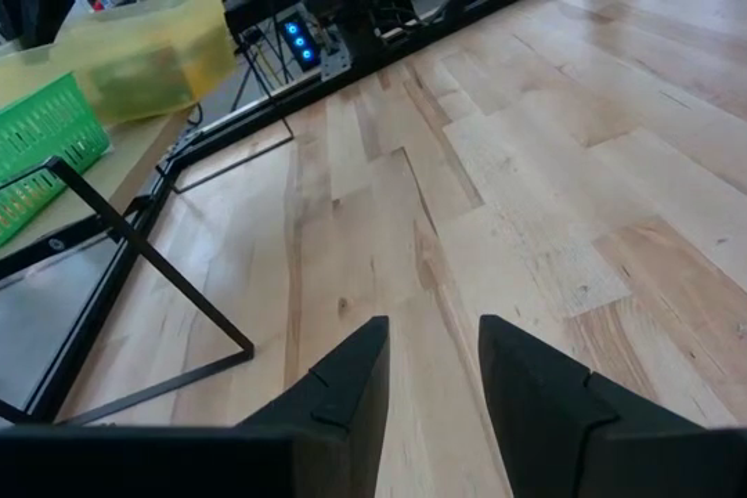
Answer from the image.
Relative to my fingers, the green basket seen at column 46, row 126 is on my left.
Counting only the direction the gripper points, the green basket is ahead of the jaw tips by 8 inches.
